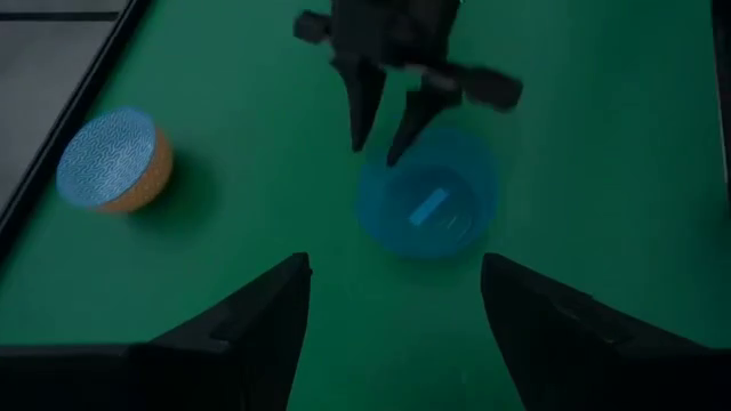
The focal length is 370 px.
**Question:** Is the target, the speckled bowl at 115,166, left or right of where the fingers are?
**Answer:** I'd say left.

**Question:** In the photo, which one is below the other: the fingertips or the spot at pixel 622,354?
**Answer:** In the photo, the spot at pixel 622,354 is below the fingertips.

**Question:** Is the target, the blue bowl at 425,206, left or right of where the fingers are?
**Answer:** I'd say right.

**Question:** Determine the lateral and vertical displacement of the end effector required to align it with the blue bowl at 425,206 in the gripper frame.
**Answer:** Go 4.5 centimetres to the right and 6.6 centimetres down.

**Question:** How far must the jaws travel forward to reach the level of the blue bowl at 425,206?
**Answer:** About 24.6 centimetres, forward only.

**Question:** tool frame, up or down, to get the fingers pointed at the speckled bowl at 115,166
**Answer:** You'd move down.

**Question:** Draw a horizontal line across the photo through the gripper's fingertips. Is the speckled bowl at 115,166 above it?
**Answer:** Yes.

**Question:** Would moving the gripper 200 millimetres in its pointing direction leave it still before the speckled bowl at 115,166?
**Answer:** yes

